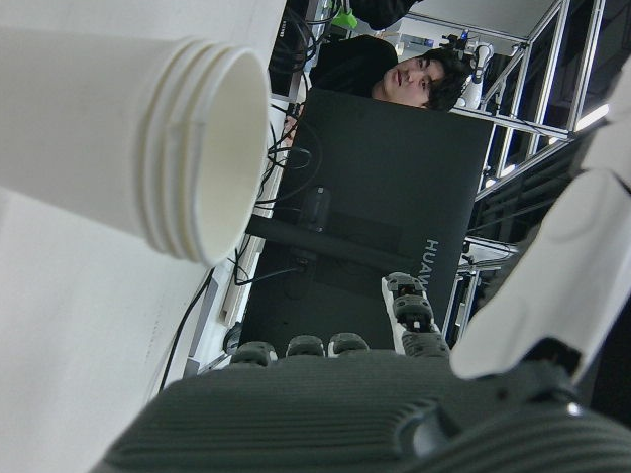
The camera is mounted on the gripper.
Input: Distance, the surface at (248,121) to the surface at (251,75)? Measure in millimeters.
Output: 22 millimeters.
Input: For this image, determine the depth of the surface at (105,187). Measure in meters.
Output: 0.14 meters.
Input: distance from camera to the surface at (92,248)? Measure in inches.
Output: 12 inches.
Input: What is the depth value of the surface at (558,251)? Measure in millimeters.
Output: 87 millimeters.
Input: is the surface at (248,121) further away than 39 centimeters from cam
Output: Nope.
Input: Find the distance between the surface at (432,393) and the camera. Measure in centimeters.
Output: 9 centimeters.
